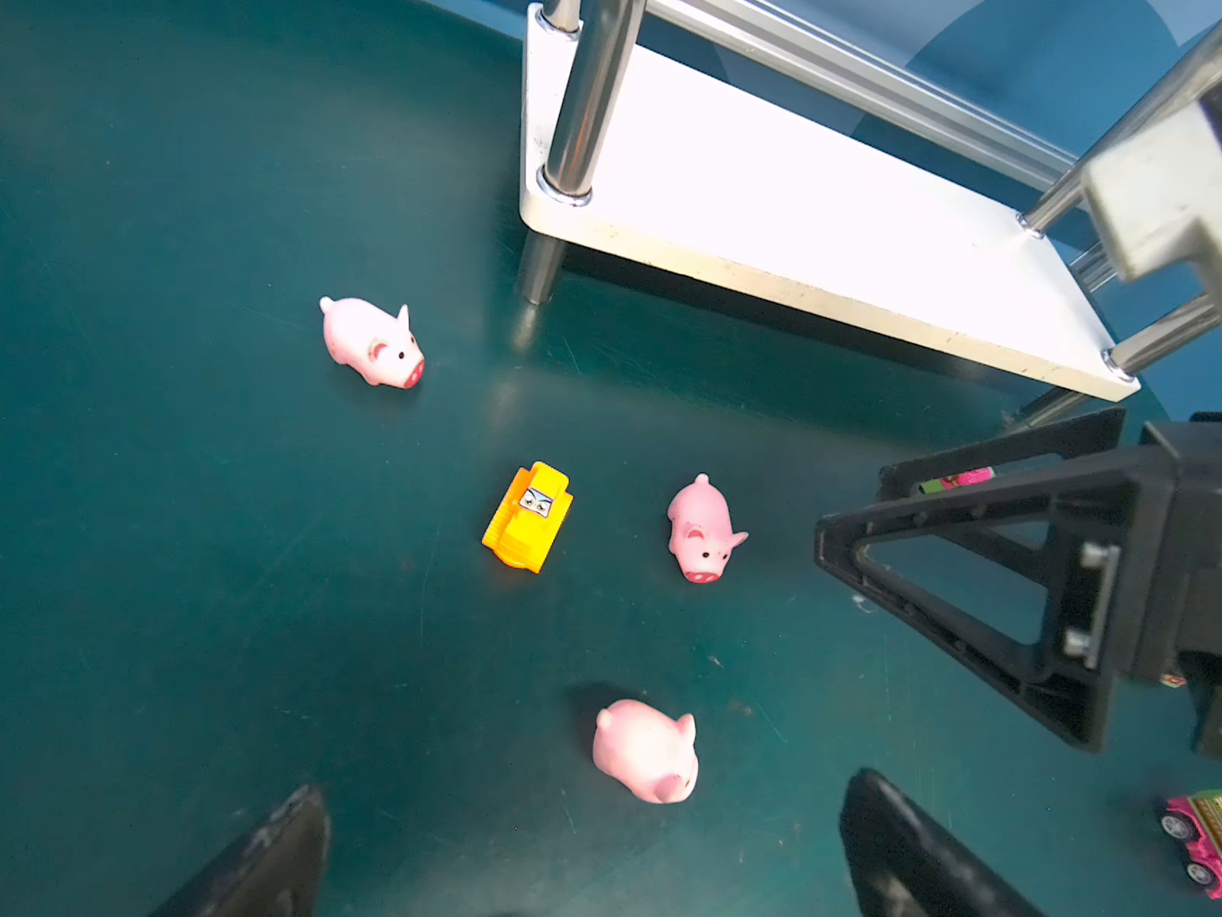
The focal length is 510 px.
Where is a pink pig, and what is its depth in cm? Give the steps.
Location: (640, 746)
Opposite edges: (594, 739), (697, 765)
Span in the image = √((697 − 594)² + (765 − 739)²) = 106 px
True span ≈ 4.1 cm
Distance from the camera = focal length × true span / span in the image = 510 × 4.1 / 106 = 19.7 cm
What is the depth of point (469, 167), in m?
0.344
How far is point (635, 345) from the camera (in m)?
0.326
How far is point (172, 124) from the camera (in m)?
0.277
